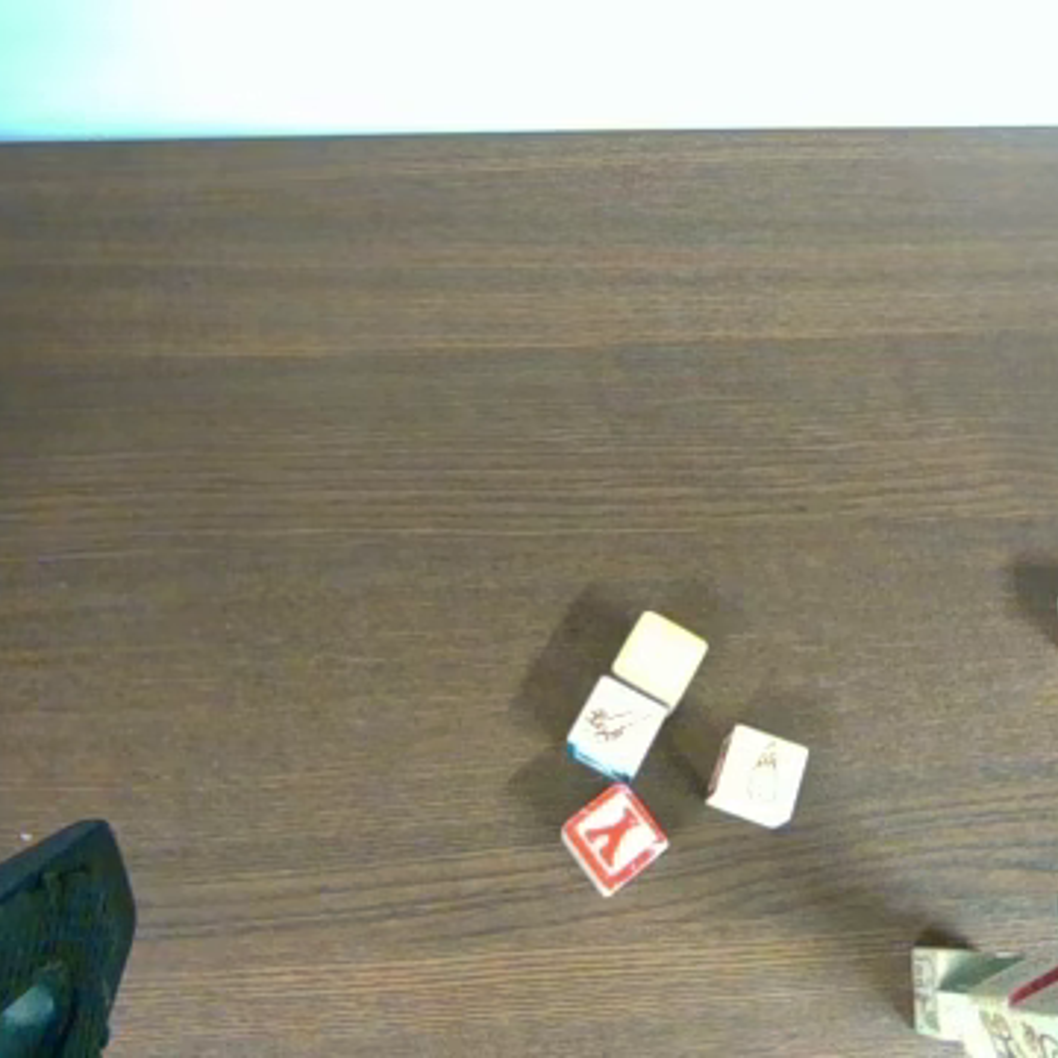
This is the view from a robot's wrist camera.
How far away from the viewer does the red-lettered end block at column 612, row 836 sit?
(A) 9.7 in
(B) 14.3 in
B

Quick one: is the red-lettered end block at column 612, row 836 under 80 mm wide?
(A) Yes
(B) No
A

